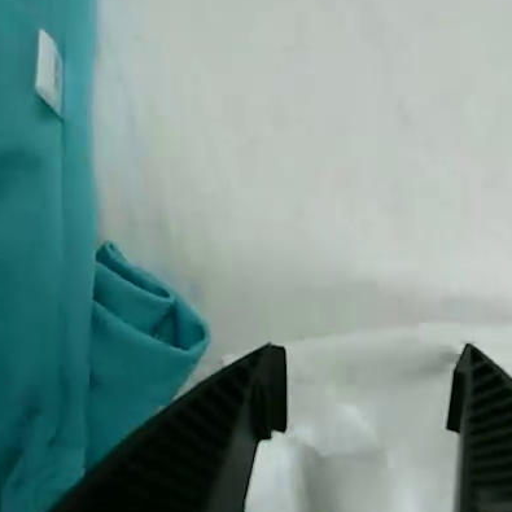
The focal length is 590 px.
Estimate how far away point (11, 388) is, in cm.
14.3
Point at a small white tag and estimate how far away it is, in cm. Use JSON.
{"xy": [51, 73], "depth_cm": 13.9}
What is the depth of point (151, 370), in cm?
14.6
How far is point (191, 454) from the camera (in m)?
0.10
